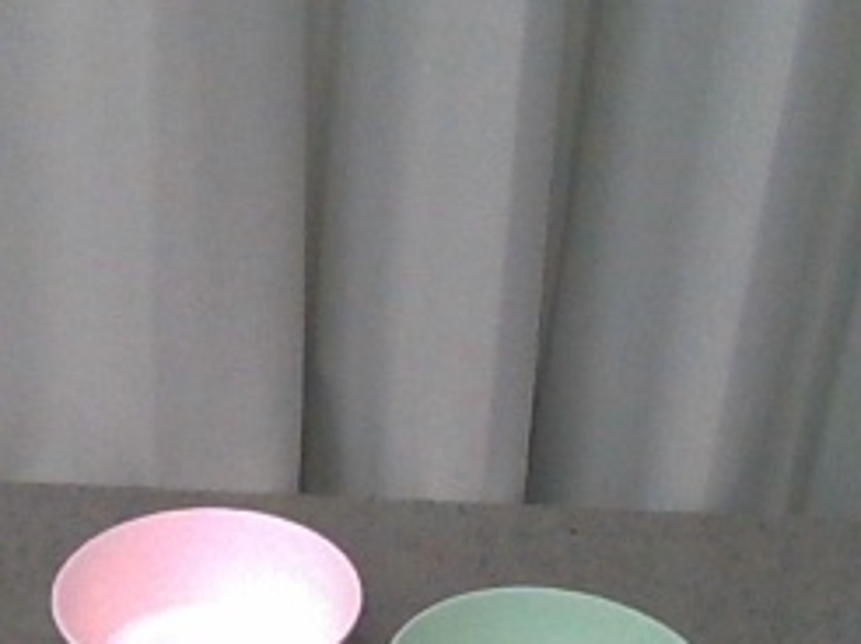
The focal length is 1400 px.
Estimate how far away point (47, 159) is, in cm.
62.8
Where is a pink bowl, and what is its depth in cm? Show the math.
Position in the image: (208, 621)
Opposite edges: (61, 633), (348, 633)
Size in pixels = 348 - 61 = 287 px
Actual size ≈ 11.4 cm
Distance = focal length · actual size / size in pixels = 1400 · 11.4 / 287 = 55.6 cm
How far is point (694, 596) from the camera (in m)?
0.62
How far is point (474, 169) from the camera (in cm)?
61.8
